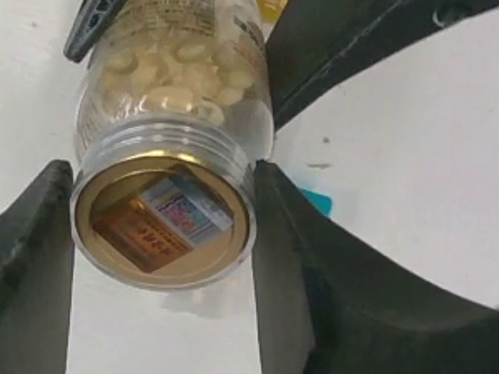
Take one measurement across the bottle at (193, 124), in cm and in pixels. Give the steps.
Actual span ≈ 4.8 cm
Edge pixels: (76, 118), (274, 129)
Apparent span = √((274 - 76)² + (129 - 118)²) = 198 px
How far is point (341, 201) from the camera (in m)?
0.408
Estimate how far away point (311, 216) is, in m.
0.110
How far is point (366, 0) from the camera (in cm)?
16.2
